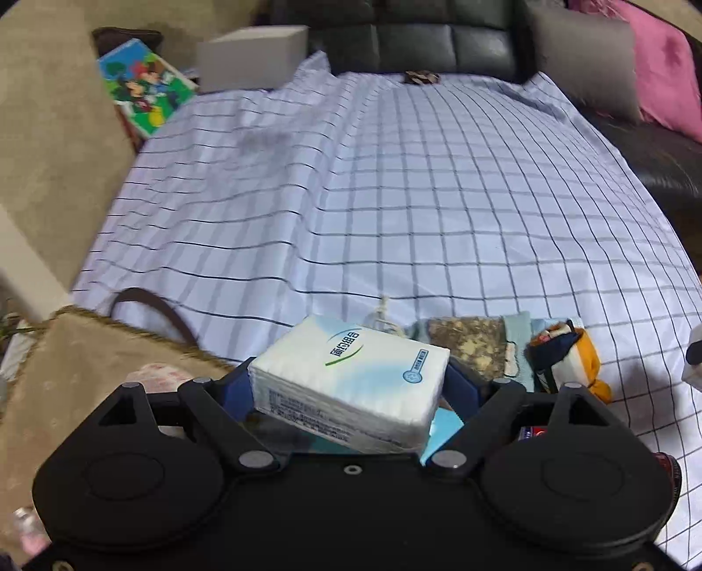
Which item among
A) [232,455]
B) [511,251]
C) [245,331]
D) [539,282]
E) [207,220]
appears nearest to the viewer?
[232,455]

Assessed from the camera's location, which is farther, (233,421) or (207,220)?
(207,220)

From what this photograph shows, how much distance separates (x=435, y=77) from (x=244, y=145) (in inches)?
23.57

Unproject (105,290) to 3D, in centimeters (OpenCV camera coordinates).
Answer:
(-27.3, 0.4, 28.5)

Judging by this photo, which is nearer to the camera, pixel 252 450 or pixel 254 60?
pixel 252 450

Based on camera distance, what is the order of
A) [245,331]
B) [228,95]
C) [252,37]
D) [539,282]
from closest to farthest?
[245,331] < [539,282] < [252,37] < [228,95]

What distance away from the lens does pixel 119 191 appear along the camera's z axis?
1.668 feet

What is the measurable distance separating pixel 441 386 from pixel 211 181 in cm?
43.3

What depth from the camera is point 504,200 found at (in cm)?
36.6

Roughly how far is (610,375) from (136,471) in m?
0.340

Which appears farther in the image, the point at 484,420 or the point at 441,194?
the point at 441,194

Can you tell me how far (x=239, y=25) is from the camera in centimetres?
86.5

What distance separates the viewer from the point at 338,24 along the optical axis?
81.2 centimetres

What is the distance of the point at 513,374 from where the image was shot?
21.9 centimetres

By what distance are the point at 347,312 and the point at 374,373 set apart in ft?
0.613

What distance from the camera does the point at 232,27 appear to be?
827 mm

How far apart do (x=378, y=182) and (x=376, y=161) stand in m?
0.051

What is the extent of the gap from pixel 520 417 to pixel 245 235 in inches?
12.32

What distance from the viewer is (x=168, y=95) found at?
1.996ft

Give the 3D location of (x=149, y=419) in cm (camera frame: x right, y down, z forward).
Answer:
(-5.2, 3.4, 6.7)

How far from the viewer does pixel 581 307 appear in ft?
0.897

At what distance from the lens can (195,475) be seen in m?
0.049

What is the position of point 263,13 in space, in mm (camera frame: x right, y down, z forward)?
(-344, -1042, 894)
